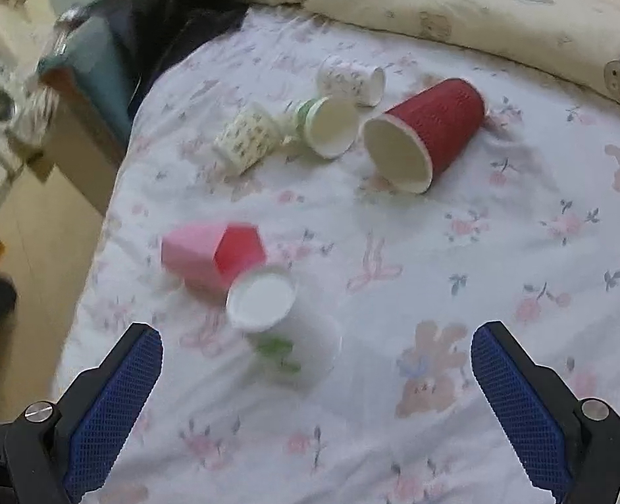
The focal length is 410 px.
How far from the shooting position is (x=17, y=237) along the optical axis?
1.702 meters

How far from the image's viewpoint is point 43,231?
1607 mm

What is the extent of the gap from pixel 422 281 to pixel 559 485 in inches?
10.72

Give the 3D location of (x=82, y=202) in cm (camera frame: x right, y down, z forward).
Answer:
(-100.4, -19.9, 158.1)

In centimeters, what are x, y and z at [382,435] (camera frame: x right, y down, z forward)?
(4.9, 12.9, 26.0)

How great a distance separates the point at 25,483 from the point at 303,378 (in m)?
0.262

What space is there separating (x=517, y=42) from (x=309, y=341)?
0.419 metres

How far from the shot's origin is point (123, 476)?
0.928 ft

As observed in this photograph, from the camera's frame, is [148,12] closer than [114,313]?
No

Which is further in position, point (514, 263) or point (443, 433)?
point (514, 263)

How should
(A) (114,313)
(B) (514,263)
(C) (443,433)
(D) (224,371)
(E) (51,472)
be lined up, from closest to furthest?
1. (E) (51,472)
2. (C) (443,433)
3. (B) (514,263)
4. (D) (224,371)
5. (A) (114,313)

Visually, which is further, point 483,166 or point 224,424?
point 483,166

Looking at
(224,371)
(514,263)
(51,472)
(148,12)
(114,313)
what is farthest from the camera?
(148,12)

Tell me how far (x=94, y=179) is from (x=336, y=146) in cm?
83.7

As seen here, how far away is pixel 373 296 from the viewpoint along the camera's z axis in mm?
336

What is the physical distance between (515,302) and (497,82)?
0.286m

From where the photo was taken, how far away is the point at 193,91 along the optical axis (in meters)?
0.661

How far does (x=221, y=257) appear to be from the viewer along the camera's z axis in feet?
1.136

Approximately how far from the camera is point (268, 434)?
0.290 m

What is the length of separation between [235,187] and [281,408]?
279 mm

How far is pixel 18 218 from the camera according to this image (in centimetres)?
183.0

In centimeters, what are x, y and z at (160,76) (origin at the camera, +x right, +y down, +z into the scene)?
(-31.0, -35.5, 73.9)

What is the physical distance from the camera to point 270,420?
11.71 inches
